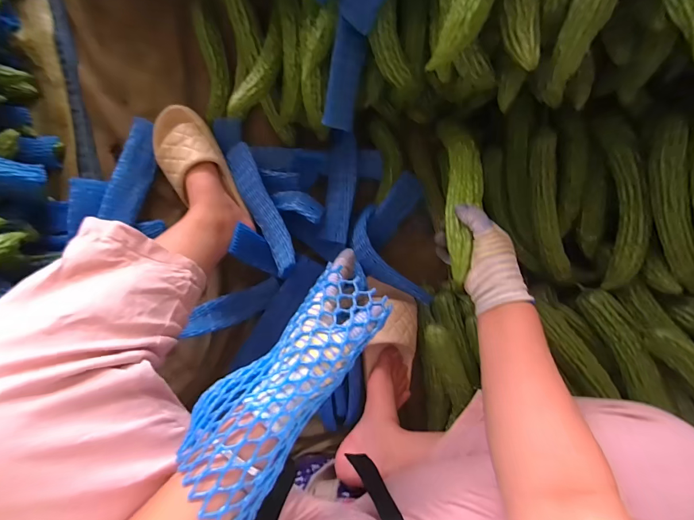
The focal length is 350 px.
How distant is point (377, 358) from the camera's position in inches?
24.35

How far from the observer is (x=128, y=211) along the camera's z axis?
0.581m

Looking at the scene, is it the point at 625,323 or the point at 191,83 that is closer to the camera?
the point at 625,323

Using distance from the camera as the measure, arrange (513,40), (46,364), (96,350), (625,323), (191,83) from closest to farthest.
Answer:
(46,364), (96,350), (513,40), (625,323), (191,83)

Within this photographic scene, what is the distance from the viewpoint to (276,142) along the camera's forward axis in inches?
24.83

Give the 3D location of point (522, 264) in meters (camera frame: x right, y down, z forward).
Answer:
(0.315, 0.008, 0.627)

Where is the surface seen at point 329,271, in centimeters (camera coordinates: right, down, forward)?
(-1.8, 1.2, 35.6)

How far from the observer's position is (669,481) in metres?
0.343

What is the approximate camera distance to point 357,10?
1.466ft

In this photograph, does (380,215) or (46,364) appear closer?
(46,364)

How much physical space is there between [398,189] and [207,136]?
0.330 m

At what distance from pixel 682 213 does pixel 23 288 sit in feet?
2.430

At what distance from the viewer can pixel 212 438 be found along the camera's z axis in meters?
0.273

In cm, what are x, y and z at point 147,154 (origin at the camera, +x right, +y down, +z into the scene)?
(-33.9, -17.9, 59.4)

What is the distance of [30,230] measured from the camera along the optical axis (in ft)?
1.801

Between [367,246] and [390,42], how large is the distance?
28.8 centimetres

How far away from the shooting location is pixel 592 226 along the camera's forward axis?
0.556m

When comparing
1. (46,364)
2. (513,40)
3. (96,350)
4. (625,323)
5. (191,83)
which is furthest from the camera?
(191,83)

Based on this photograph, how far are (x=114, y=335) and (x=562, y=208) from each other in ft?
2.018

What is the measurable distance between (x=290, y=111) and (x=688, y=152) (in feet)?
1.809

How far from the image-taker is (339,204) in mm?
594

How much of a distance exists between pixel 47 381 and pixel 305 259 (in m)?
0.391

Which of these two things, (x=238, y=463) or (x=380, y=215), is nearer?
(x=238, y=463)
